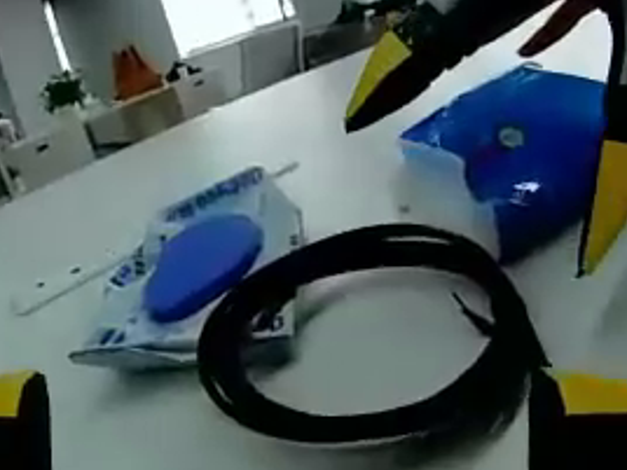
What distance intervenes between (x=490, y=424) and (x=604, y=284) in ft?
0.276

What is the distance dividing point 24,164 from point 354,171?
279.2 cm

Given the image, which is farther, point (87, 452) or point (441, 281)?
point (441, 281)

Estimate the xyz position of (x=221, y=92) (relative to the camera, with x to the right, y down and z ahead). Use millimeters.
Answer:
(-606, -920, 3122)

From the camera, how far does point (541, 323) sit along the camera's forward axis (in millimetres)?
180

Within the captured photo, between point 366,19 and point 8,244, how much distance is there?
2.158 metres

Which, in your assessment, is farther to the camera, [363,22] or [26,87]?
[26,87]

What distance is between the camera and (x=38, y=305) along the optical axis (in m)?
0.342

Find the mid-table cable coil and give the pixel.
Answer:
(373,335)

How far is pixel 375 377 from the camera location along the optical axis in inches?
7.39

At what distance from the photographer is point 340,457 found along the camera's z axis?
0.156 metres

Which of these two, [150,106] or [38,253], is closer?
[38,253]

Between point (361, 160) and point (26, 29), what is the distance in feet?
18.054

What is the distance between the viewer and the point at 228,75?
308.9cm

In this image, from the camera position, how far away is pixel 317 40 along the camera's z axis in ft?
8.518

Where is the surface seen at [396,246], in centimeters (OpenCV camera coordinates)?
(3.9, 0.6, 23.5)

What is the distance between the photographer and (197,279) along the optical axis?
27.7 centimetres

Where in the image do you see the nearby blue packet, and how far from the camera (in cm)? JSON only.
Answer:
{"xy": [515, 141], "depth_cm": 23.8}

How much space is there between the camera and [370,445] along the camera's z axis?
0.157m
